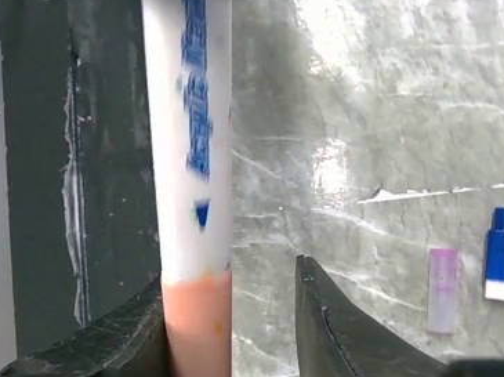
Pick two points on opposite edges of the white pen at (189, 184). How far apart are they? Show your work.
Real span ≈ 1.2 cm
Endpoints: (155, 187), (231, 182)
Span in the image = √((231 − 155)² + (187 − 182)²) = 76 px
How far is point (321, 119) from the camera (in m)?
0.285
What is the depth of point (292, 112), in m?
0.291
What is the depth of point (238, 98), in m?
0.303
